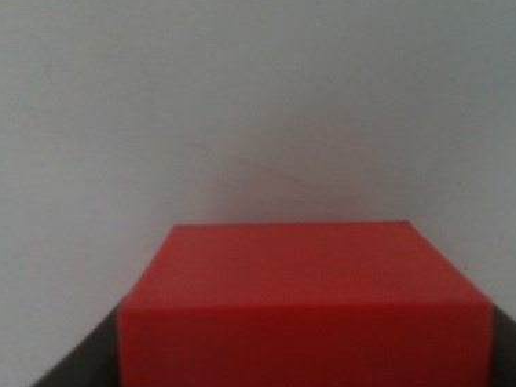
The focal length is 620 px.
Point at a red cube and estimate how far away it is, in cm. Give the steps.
Position in the image: (297, 322)
Edge pixels: (120, 322), (490, 322)
Size in pixels = 490 - 120 = 370 px
Real size ~ 5.5 cm
Depth = focal length * real size / size in pixels = 620 * 5.5 / 370 = 9.2 cm
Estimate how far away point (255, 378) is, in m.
0.094
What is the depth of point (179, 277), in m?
0.107
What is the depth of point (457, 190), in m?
0.147
